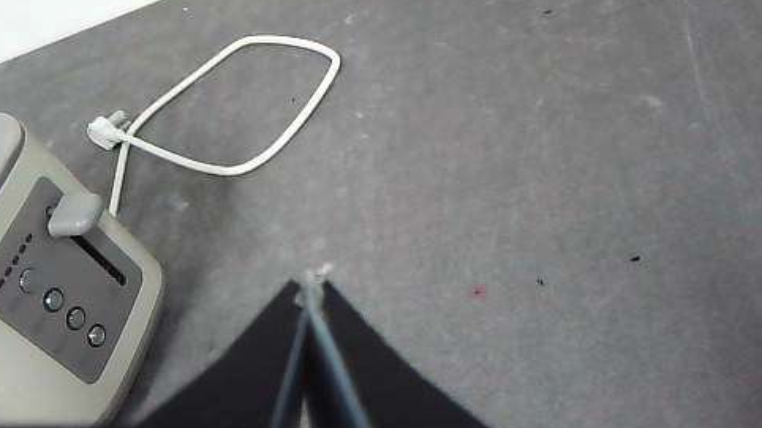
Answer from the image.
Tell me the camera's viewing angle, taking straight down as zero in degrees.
42°.
